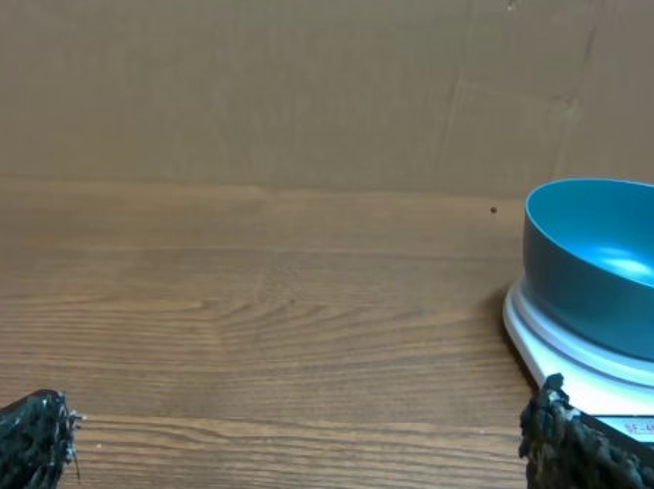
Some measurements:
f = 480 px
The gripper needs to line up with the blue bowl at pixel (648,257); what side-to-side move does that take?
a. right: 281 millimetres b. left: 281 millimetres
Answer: a
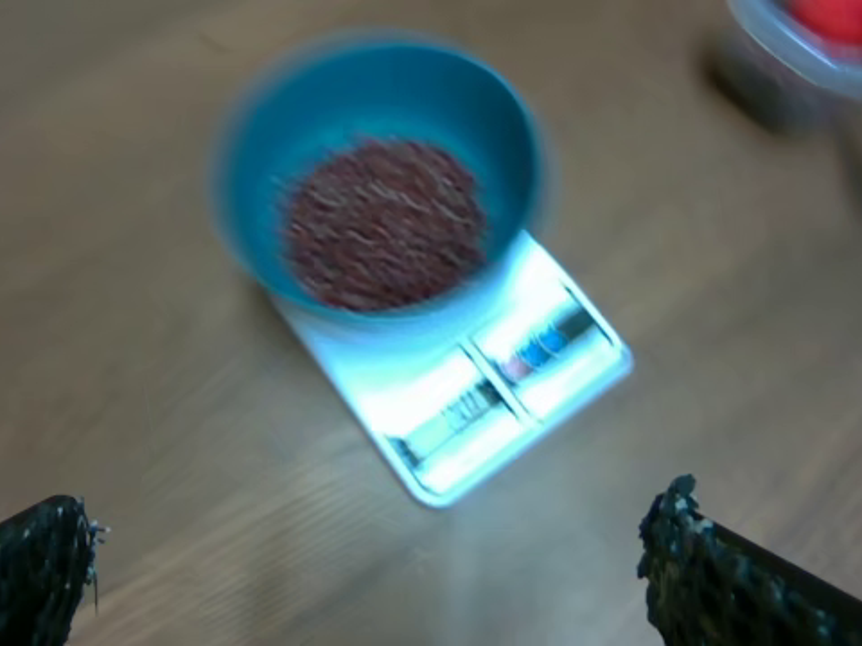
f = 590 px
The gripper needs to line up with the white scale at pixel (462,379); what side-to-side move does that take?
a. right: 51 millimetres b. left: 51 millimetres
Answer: a
